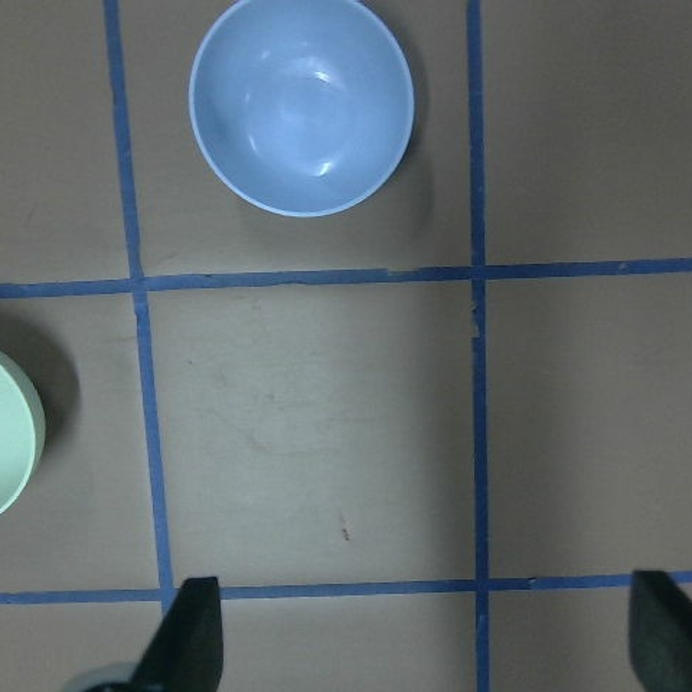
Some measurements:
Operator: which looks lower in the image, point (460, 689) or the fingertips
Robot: Point (460, 689).
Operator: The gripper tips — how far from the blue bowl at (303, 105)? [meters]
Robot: 0.364 meters.
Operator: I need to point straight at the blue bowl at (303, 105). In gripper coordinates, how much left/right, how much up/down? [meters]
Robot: 0.058 meters left and 0.186 meters up.
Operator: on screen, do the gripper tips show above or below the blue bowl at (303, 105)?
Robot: Below.
